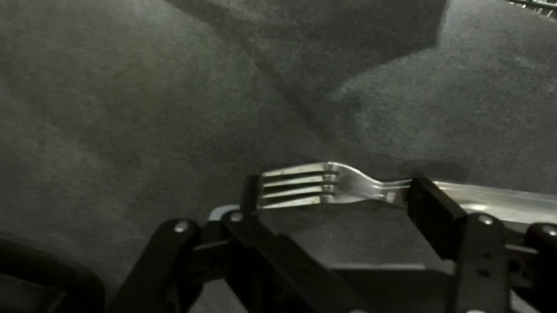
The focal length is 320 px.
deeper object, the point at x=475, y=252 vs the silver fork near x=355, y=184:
the silver fork near x=355, y=184
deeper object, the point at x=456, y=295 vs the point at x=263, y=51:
the point at x=263, y=51
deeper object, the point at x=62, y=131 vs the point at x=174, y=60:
the point at x=62, y=131
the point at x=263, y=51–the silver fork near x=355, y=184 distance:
8.0 cm
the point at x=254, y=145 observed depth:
16.5 cm
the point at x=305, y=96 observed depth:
15.0 cm
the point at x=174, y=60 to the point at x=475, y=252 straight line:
14.0 cm
